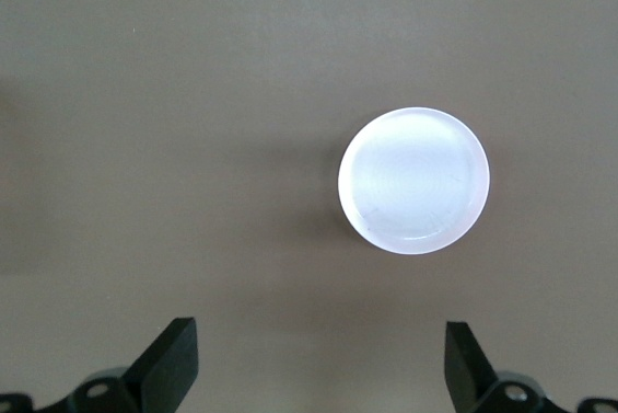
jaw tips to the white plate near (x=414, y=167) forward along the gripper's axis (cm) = 37
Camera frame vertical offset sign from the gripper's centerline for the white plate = up
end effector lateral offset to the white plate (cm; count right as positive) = 9
